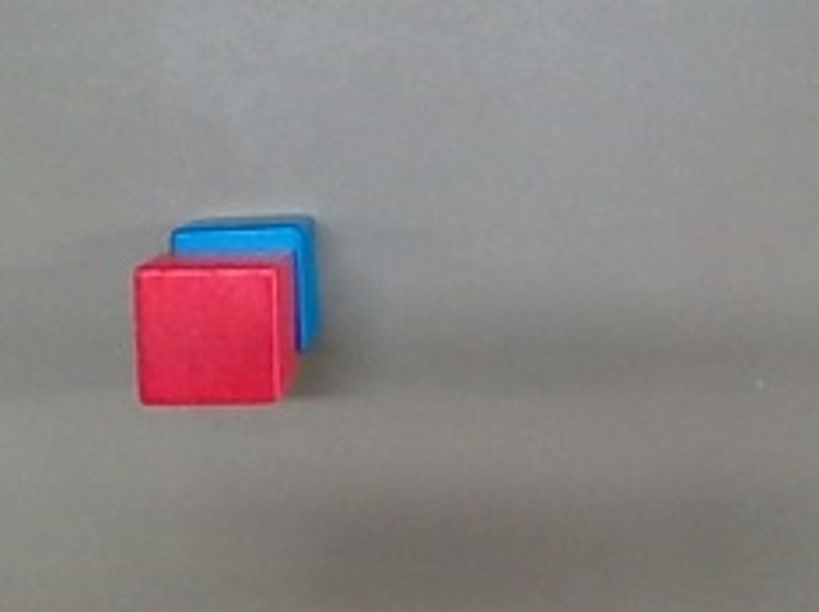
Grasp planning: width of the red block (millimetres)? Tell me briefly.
About 52 millimeters, judging by the image.
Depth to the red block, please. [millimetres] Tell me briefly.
Its depth is about 460 millimeters.
